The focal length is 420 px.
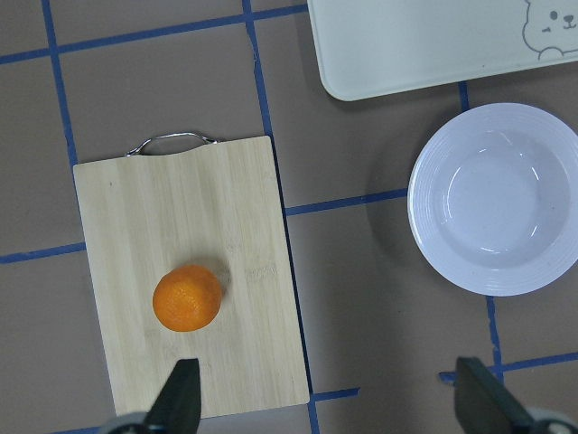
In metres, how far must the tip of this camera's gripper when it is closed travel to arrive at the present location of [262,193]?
0.365

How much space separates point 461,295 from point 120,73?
50.1cm

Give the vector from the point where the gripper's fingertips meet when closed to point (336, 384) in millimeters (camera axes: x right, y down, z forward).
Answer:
(43, 155, 370)

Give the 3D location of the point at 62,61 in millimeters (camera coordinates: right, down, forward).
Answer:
(-281, -189, 507)

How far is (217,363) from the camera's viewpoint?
52.4cm

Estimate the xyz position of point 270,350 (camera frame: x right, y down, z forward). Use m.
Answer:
(-0.028, 0.167, 0.521)

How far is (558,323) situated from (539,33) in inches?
14.05

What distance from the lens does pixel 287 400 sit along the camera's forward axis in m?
0.526

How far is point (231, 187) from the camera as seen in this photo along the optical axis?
1.677ft

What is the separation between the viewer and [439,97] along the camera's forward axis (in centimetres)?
50.7

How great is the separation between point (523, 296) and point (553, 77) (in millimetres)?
271

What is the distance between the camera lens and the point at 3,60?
50.8 cm

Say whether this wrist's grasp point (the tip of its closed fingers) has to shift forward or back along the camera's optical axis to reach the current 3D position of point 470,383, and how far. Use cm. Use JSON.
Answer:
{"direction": "back", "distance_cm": 2.6}

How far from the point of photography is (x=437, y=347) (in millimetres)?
526

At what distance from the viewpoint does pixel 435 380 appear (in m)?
0.529

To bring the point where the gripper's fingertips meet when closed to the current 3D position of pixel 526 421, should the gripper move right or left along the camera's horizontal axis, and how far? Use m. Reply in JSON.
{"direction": "right", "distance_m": 0.051}

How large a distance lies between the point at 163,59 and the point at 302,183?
0.743 ft

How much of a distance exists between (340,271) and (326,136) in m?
0.168

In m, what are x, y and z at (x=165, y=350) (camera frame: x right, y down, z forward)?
(-0.160, 0.168, 0.524)

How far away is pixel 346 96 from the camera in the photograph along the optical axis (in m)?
0.503

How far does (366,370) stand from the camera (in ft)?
1.734

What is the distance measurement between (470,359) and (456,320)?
1.367 ft
